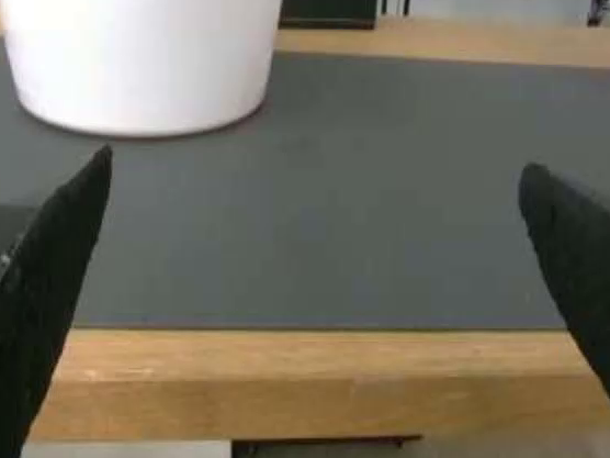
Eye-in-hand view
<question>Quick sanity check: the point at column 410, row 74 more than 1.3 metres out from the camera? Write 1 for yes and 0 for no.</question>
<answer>0</answer>
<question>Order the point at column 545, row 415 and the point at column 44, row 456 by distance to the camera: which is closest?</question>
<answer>The point at column 545, row 415</answer>
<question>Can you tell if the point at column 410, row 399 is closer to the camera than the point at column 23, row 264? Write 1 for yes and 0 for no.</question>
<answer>0</answer>
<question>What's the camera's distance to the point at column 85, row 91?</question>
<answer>0.337 metres</answer>
